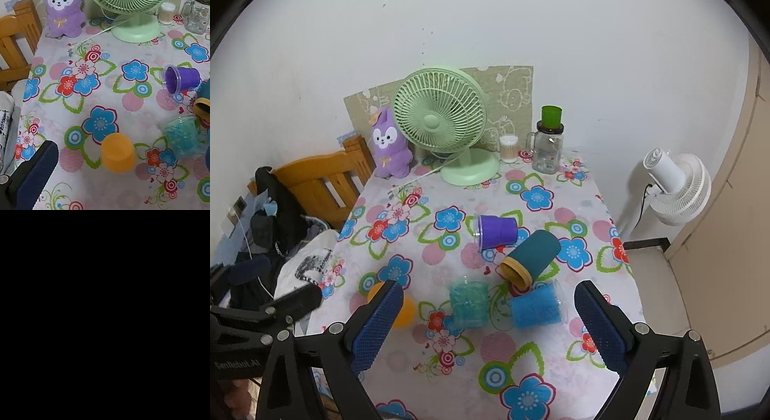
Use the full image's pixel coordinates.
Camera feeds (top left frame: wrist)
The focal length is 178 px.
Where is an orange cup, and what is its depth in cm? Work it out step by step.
Location: (118, 152)
Opposite edges: (101, 153), (135, 152)
Apparent size = sqrt((135 - 101)^2 + (153 - 152)^2) = 34 px
Physical size ≈ 5.8 cm
Depth = focal length * physical size / apparent size = 178 * 5.8 / 34 = 30.4 cm
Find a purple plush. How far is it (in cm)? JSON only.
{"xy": [64, 5], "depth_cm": 49.2}
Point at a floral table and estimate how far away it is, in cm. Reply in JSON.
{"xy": [100, 207], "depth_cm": 29.5}
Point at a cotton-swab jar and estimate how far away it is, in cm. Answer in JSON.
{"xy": [167, 13], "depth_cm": 58.9}
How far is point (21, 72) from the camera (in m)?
0.748
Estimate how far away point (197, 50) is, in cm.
55.2
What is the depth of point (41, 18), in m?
0.594
